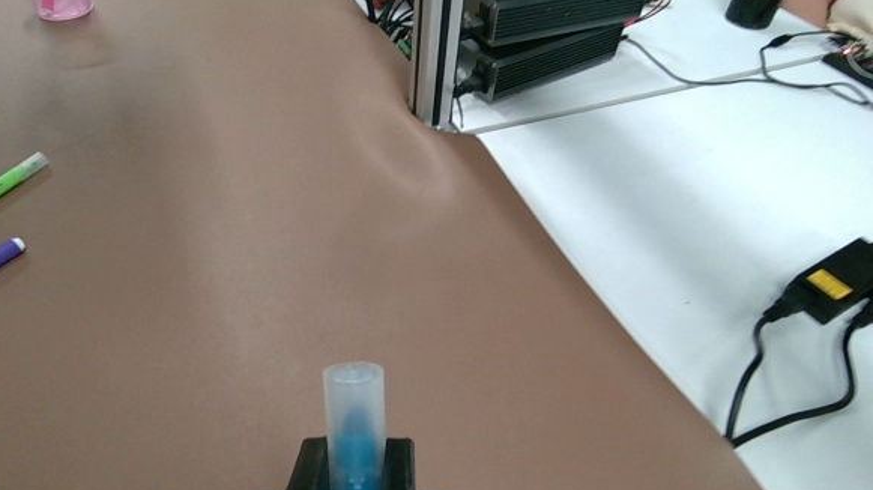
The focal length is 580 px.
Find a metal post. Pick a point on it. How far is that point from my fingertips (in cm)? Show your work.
Where the fingertips would meet: at (357, 471), depth ≈ 16.4 cm
Metal post: at (444, 8), depth ≈ 58.5 cm
Ahead = object depth - fingertip depth = 58.5 - 16.4 = 42.1 cm
Right of the fingertips ≈ 6.0 cm
Down from the fingertips ≈ -31.3 cm
Straight-line distance = √(ahead² + right² + down²) = √(42.1² + 6.0² + (-31.3)²) = 52.8 cm
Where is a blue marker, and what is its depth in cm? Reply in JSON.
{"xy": [355, 484], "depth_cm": 14.7}
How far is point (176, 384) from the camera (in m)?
0.46
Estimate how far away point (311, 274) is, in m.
0.54
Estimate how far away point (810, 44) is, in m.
0.90
